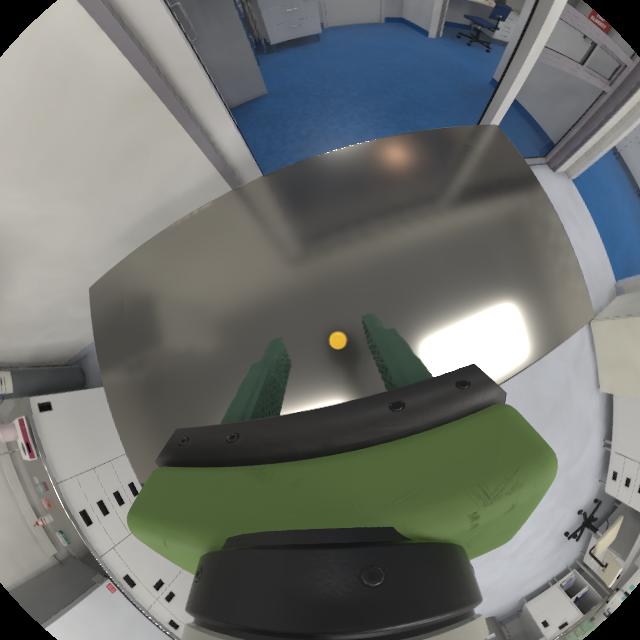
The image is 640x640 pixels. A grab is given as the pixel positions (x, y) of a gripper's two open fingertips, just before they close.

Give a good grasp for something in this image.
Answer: [[337, 325], [337, 353]]

